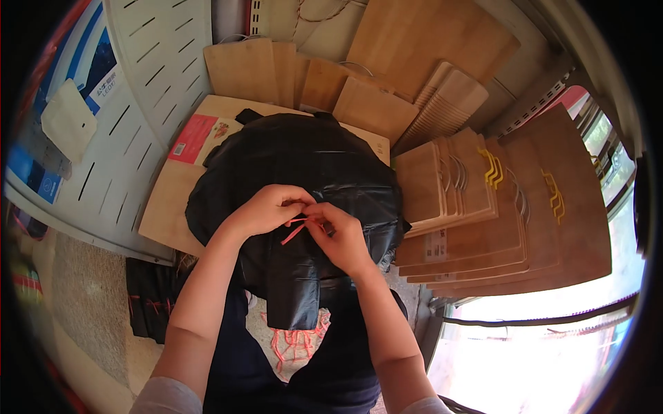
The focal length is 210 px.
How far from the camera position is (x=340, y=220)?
1.010 feet

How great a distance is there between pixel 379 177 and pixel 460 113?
429 mm

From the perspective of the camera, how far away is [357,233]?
31.2cm

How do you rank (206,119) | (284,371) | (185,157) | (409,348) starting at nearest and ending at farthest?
(409,348) → (185,157) → (206,119) → (284,371)

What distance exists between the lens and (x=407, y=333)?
0.953ft

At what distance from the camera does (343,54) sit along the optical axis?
56.3 centimetres

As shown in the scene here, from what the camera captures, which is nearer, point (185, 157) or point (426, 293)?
point (185, 157)

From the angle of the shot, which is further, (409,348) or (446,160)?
(446,160)

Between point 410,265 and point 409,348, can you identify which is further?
point 410,265

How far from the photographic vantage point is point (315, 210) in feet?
1.080

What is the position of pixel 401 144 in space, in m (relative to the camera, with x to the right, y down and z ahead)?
(0.296, -0.248, 0.792)

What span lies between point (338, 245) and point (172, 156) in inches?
21.23

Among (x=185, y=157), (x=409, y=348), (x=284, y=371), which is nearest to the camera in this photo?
(x=409, y=348)

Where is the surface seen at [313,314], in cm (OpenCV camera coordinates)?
(-2.3, 17.9, 31.6)

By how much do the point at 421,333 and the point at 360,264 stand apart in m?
0.894

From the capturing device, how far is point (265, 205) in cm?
29.3

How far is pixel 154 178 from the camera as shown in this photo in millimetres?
474

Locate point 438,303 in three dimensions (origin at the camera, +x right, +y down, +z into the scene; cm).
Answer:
(58.1, 50.6, 90.9)

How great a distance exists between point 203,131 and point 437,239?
2.693ft

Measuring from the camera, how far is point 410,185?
1.972 ft

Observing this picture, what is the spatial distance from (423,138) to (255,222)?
27.89 inches

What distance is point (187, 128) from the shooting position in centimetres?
52.8

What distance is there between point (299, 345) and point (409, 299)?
54.8cm
